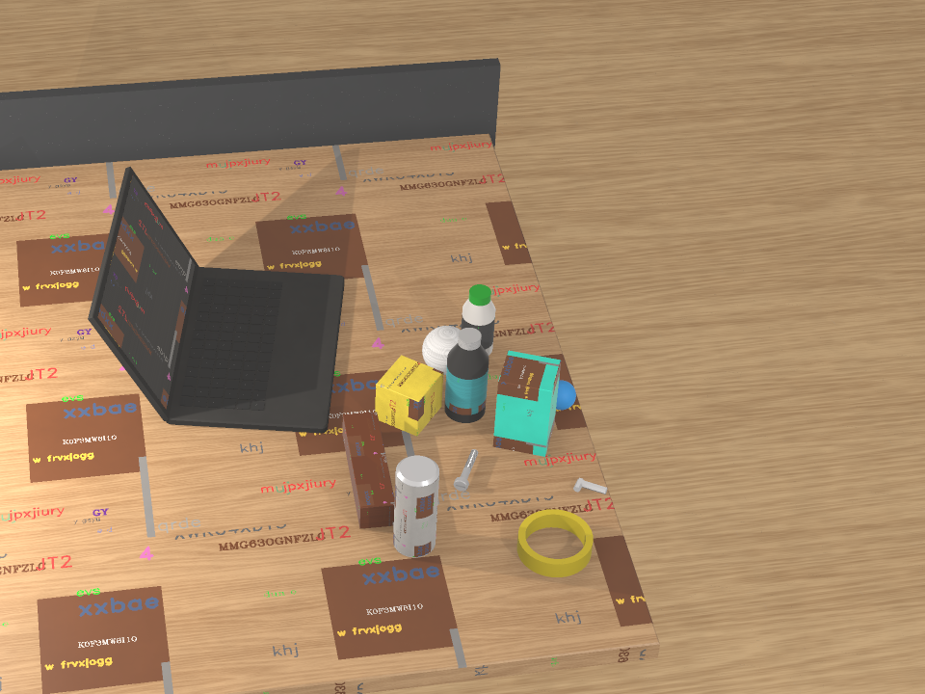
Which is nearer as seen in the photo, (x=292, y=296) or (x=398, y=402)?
(x=398, y=402)

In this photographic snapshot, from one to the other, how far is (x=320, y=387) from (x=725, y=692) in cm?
93.4

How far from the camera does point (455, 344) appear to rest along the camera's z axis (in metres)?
2.854

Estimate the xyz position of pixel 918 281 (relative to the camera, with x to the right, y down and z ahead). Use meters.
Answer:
(0.891, -0.127, 4.145)

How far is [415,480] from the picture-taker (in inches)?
100.67

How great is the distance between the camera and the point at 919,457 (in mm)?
3779

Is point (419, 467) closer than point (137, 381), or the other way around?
point (419, 467)

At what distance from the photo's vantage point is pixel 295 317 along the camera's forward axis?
295.2cm

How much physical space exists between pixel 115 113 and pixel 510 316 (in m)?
0.679

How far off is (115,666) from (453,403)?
1.936 feet

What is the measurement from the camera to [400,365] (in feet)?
9.223

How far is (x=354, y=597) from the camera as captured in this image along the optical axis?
259.1cm

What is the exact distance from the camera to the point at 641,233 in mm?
4216

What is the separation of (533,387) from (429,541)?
244 millimetres

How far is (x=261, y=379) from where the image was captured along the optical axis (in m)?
2.854

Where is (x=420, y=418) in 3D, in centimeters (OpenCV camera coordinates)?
(-5.5, 9.4, 279.2)

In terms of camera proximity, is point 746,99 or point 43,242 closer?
point 43,242
